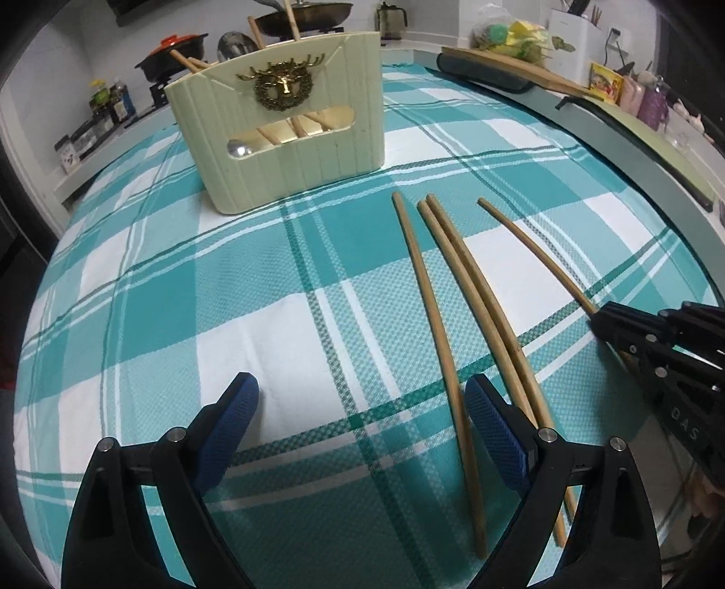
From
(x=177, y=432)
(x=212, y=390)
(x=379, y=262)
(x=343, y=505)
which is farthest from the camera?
(x=379, y=262)

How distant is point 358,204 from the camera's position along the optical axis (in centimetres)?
20.1

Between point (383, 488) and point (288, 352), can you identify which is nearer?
point (383, 488)

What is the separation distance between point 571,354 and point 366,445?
12.3 centimetres

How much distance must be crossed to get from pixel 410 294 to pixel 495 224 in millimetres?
93

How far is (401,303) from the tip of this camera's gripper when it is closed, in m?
0.045

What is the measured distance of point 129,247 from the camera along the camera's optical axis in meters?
0.208

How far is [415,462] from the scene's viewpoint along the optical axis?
0.346 ft

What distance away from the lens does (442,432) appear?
112 mm

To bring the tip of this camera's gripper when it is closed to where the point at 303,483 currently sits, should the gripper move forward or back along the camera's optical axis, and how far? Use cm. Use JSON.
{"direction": "back", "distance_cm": 2.8}

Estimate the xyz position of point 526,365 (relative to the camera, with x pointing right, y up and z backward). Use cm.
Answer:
(8.3, -3.3, -12.0)

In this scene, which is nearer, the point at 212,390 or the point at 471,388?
the point at 471,388

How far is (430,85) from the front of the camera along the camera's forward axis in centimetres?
40.4

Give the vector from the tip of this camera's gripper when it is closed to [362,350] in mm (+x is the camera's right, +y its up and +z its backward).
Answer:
(2, 9, -7)

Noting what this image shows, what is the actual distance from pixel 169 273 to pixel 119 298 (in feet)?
0.195

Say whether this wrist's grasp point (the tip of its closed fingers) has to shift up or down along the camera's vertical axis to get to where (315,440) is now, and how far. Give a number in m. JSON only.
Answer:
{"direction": "down", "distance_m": 0.028}

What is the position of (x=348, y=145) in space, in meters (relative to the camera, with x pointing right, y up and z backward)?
(-0.009, 0.121, -0.196)

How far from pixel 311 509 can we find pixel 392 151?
0.286 m

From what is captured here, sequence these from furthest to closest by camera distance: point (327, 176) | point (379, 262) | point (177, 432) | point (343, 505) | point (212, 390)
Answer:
point (327, 176), point (379, 262), point (212, 390), point (343, 505), point (177, 432)

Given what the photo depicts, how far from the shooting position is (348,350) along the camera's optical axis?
5.43 inches

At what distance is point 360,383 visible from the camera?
128 mm

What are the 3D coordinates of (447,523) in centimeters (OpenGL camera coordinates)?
(3.8, -9.6, -8.7)

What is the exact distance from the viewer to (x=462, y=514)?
8.9 centimetres

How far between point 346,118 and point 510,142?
210 mm

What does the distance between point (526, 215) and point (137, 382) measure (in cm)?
30.4

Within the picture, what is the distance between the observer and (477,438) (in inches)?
4.24

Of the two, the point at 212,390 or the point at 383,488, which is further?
the point at 212,390
